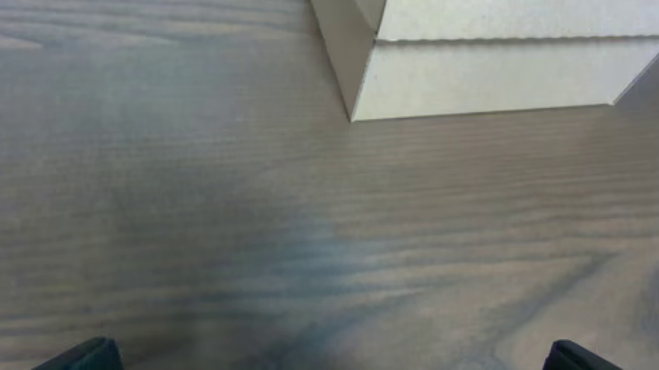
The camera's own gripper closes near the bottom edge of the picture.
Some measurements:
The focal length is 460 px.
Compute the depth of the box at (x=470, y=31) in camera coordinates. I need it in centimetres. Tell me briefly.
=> Looks like 21.8 centimetres.
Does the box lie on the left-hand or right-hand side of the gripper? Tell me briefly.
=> Right.
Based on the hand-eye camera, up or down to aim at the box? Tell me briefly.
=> Go up to aim at the box.
